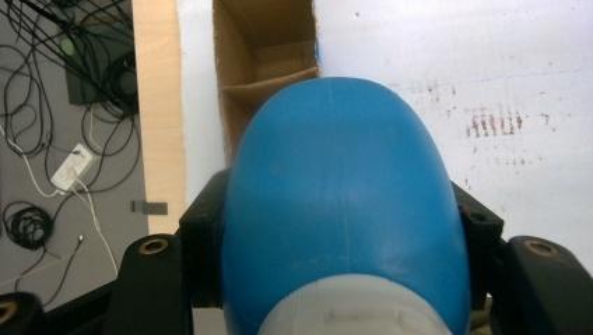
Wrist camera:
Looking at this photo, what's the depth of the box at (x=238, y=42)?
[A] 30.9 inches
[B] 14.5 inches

B

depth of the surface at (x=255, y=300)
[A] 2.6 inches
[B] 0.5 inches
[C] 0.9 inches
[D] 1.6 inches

A

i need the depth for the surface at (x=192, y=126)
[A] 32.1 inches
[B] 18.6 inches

B

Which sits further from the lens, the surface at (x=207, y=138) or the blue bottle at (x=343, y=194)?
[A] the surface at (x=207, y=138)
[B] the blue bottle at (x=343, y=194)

A

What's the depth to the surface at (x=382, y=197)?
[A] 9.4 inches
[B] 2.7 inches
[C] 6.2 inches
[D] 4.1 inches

B

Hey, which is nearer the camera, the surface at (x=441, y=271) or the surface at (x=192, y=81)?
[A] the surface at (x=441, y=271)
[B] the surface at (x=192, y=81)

A

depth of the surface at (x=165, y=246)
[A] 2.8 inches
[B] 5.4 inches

A

